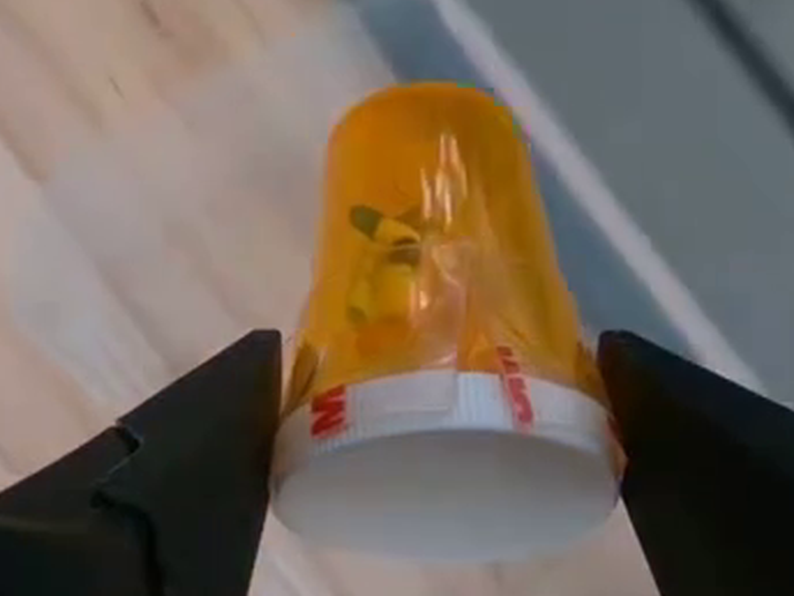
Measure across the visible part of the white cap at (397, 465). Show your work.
True span ≈ 4.1 cm
Edge pixels: (275, 465), (617, 465)
Apparent span = 617 - 275 = 342 px
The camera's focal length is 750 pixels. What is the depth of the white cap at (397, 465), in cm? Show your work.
Distance = focal length · true span / apparent span = 750 · 4.1 / 342 = 9.0 cm
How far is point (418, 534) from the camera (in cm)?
10.3
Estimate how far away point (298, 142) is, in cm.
27.2
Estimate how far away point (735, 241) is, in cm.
103.7
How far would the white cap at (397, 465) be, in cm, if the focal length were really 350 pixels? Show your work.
Distance = focal length · true span / apparent span = 350 · 4.1 / 342 = 4.2 cm
